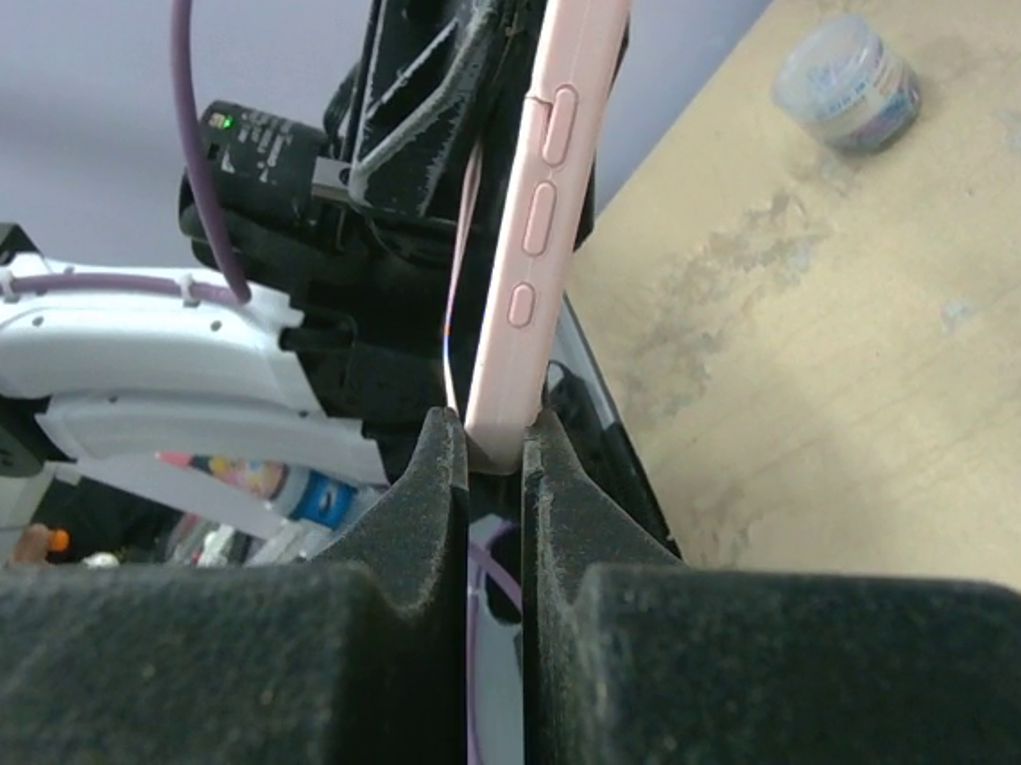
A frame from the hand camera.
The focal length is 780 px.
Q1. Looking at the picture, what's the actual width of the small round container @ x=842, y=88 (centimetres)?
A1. About 7.2 cm across.

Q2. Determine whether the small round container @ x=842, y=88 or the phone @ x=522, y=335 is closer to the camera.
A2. The phone, by the look of it.

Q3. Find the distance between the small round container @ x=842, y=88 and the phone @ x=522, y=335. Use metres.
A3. approx 0.348 m

